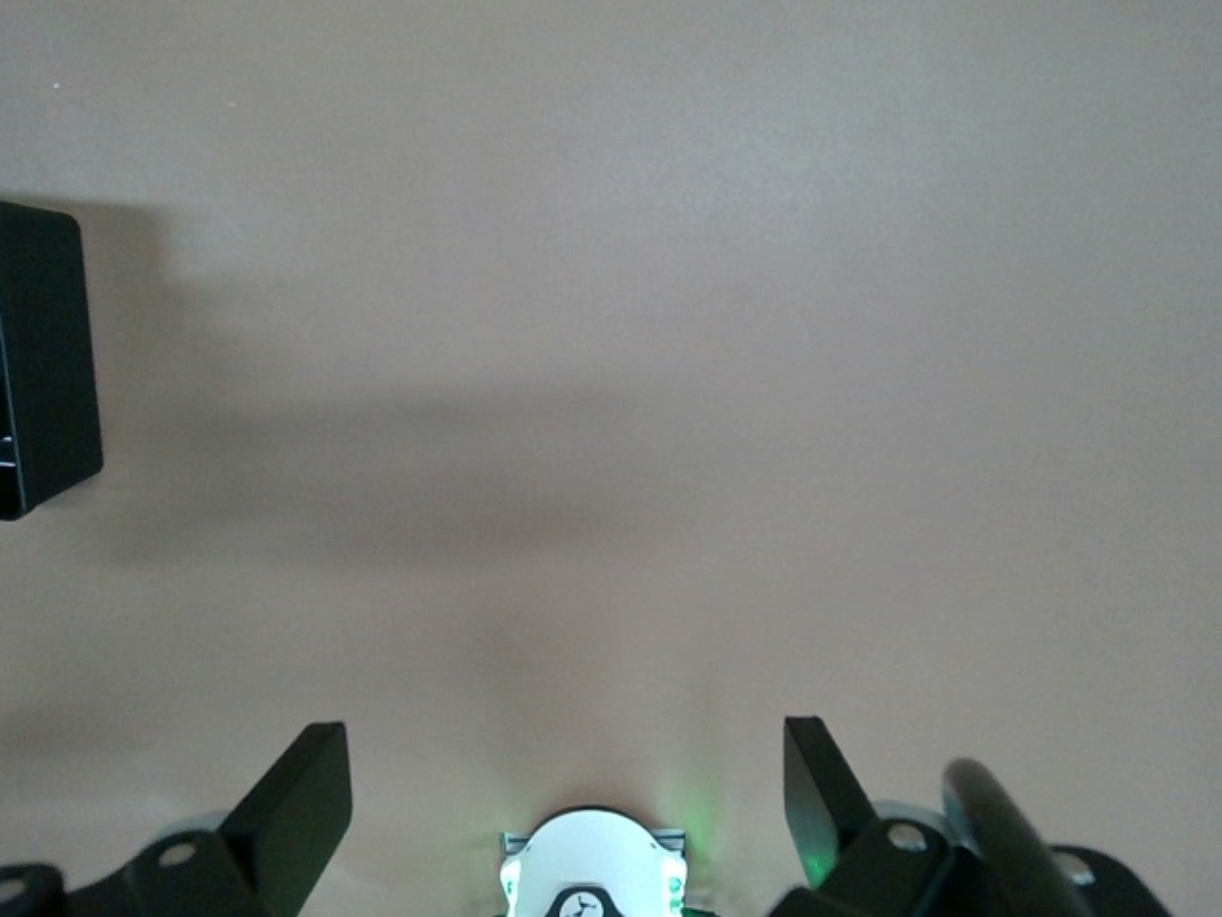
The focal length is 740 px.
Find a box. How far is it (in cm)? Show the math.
Position in the image: (37, 365)
Edges: (51, 211), (51, 497)
Span in pixels = 497 - 211 = 286 px
Real span: about 22.2 cm
Distance from the camera = focal length * real span / span in pixels = 740 * 22.2 / 286 = 57.4 cm
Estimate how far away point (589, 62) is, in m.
0.562
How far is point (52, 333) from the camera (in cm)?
56.7
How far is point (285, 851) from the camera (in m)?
0.120
